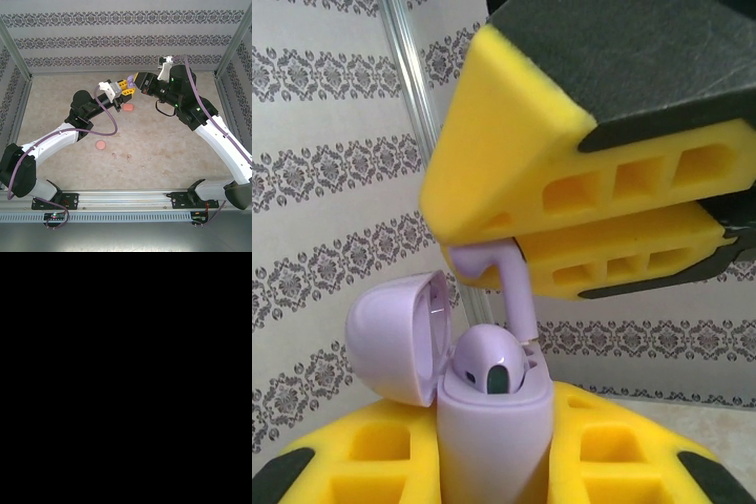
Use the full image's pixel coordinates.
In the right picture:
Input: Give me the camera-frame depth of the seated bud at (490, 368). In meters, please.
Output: It's about 0.06 meters away.
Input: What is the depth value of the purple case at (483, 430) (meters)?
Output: It's roughly 0.06 meters from the lens.
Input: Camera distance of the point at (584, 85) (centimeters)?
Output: Estimated at 6 centimeters.
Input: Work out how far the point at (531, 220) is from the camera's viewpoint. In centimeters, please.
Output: I'd say 8 centimeters.
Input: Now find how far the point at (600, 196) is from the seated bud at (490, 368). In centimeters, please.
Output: Estimated: 4 centimeters.
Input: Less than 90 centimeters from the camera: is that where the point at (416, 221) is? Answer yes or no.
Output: Yes.
